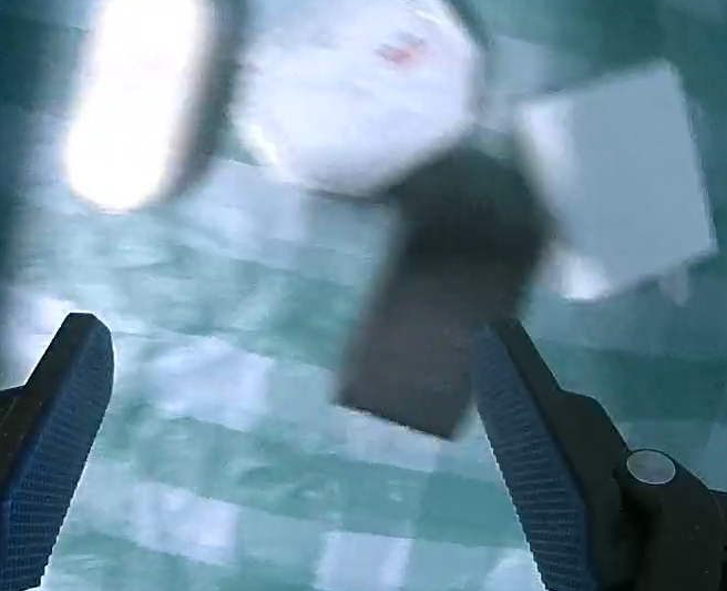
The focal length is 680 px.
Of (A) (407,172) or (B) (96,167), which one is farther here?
(A) (407,172)

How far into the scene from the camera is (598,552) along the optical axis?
7.2 centimetres

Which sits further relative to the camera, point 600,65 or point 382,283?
point 600,65

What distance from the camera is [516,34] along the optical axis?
0.651 feet

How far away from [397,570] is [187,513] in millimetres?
80

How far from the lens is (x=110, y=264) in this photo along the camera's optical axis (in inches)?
8.43

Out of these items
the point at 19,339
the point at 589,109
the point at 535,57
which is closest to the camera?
the point at 589,109

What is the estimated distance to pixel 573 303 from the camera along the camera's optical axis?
22.0 cm

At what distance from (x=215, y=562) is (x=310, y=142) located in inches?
6.36

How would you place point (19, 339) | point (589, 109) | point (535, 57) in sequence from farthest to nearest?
1. point (19, 339)
2. point (535, 57)
3. point (589, 109)

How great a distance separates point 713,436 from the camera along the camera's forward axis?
235 mm

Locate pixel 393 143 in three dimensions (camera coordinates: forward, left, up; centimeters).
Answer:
(18.7, -0.9, 4.2)

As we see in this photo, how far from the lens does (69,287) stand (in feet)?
0.709

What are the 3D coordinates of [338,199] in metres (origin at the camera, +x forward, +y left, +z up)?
(0.210, 0.008, 0.030)

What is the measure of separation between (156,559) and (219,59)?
7.29 inches

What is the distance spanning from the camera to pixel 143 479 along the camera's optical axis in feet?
0.769

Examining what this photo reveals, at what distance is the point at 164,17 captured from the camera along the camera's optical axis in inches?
6.74

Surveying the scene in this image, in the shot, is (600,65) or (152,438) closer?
(600,65)

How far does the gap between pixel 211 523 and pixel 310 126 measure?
148 mm

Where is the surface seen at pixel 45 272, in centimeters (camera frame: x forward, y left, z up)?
(21.5, 10.7, 0.5)

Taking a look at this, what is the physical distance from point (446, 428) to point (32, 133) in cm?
16.0

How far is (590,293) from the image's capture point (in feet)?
0.625
